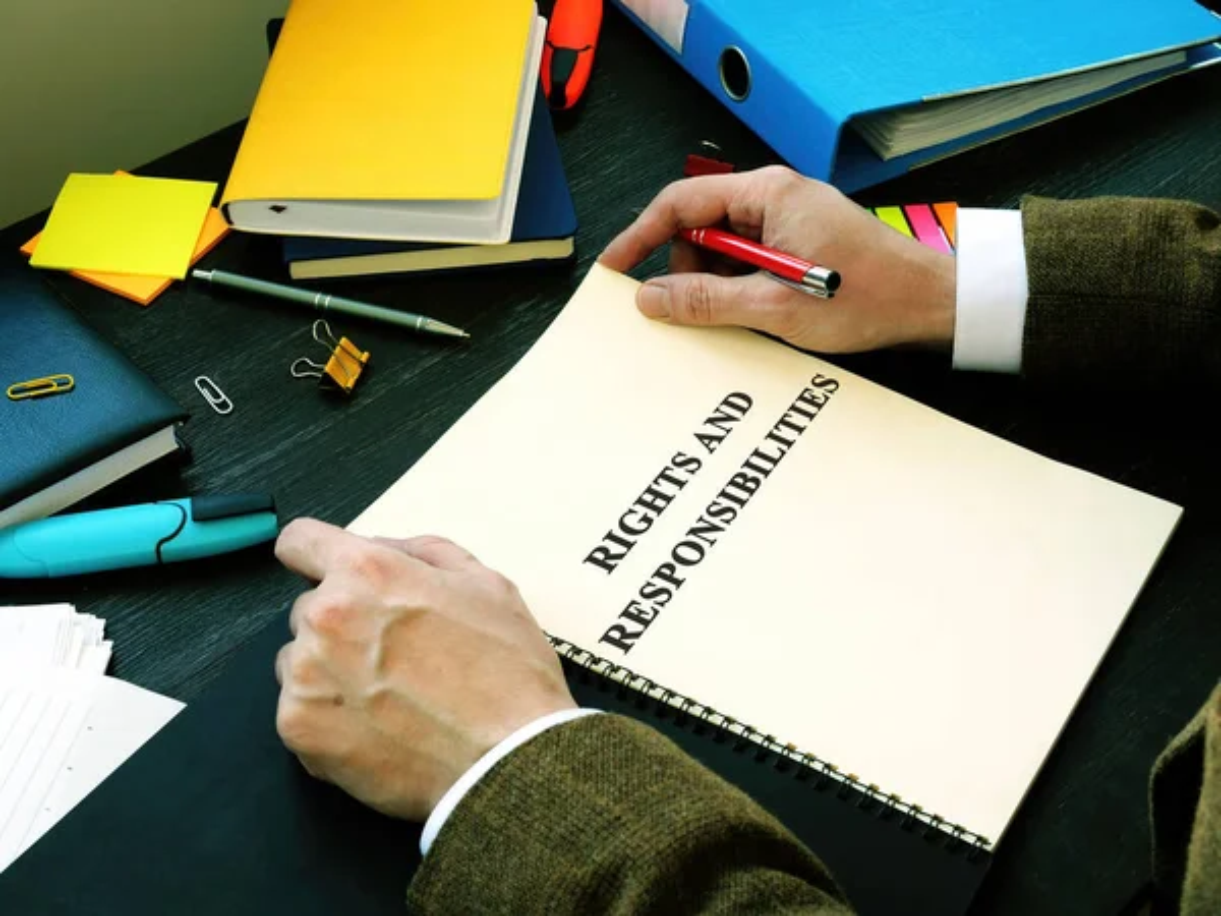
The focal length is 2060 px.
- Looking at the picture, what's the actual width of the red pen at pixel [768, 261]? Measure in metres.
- 0.010 m.
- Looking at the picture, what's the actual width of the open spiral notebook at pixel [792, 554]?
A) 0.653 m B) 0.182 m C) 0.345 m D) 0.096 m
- B
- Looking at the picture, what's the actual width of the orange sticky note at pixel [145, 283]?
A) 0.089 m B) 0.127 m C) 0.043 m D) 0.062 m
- D
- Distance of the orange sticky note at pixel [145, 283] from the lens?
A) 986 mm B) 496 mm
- A
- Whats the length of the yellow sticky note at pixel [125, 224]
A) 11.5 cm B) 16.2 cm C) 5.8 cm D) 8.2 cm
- D
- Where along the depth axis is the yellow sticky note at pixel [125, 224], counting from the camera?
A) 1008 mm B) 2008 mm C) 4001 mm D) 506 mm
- A
